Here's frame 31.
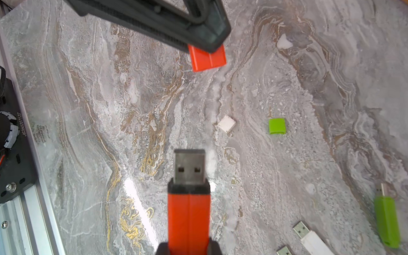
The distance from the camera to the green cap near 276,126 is 26.7 centimetres.
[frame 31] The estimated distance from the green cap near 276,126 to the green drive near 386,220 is 13.1 centimetres.
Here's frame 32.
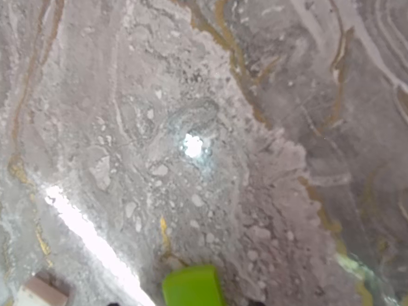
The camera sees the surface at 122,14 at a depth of 10.1 centimetres.
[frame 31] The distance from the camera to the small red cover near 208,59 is 10.5 centimetres.
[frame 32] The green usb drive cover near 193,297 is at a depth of 10.0 centimetres.
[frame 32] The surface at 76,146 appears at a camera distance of 10.7 centimetres.
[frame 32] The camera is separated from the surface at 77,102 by 10.6 centimetres.
